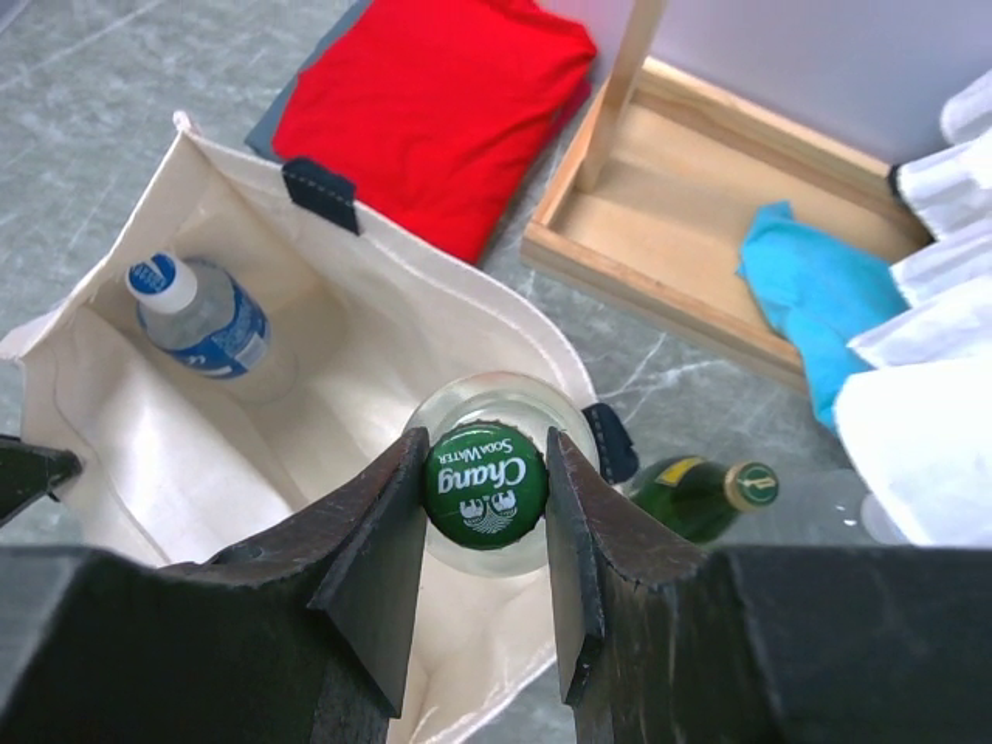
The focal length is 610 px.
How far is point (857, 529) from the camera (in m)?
0.35
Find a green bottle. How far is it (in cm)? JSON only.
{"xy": [698, 496], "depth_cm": 39.0}
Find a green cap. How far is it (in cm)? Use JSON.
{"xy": [487, 476], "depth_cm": 11.0}
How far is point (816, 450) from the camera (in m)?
0.55
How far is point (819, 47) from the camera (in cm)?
52.0
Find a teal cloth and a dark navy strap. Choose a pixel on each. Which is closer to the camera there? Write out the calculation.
Teal cloth: pixel (822, 290), depth ~ 55.7 cm
Dark navy strap: pixel (318, 189), depth ~ 28.9 cm
Depths: 28.9 < 55.7
Closer to the camera: dark navy strap
